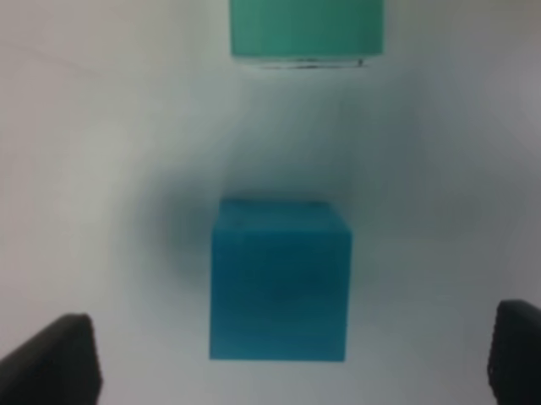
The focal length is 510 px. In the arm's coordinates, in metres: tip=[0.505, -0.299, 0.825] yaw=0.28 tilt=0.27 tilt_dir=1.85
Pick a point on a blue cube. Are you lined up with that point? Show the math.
Blue cube: pixel (279, 279)
Going straight down, the gripper lands at: (278, 301)
Offset right in the image ≈ 0.001 m
Offset up in the image ≈ 0.006 m
Image right, in the arm's axes = (cos(yaw), sin(yaw)) = (cos(0.28), sin(0.28)) = (0.961, 0.276)
Image up, in the arm's axes = (-sin(yaw), cos(yaw)) = (-0.276, 0.961)
Move = offset right × image right + offset up × image up = 0.001 × (0.961, 0.276) + 0.006 × (-0.276, 0.961) = (-0.001, 0.006) m
New position = tip + move = (0.505, -0.299) + (-0.001, 0.006) = (0.504, -0.293) m
Length of the move = √((-0.001)² + 0.006²) = 0.006 m
Lined up (within 0.02 m)? 0.006 < 0.02, so yes
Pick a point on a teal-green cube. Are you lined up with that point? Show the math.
Teal-green cube: pixel (306, 28)
Going straight down, the gripper lands at: (278, 301)
Offset right in the image ≈ 0.006 m
Offset up in the image ≈ 0.073 m
Image right, in the arm's axes = (cos(yaw), sin(yaw)) = (cos(0.28), sin(0.28)) = (0.961, 0.276)
Image up, in the arm's axes = (-sin(yaw), cos(yaw)) = (-0.276, 0.961)
Move = offset right × image right + offset up × image up = 0.006 × (0.961, 0.276) + 0.073 × (-0.276, 0.961) = (-0.014, 0.072) m
New position = tip + move = (0.505, -0.299) + (-0.014, 0.072) = (0.491, -0.227) m
Length of the move = √((-0.014)² + 0.072²) = 0.073 m
Lined up (within 0.02 m)? 0.073 ≥ 0.02, so no
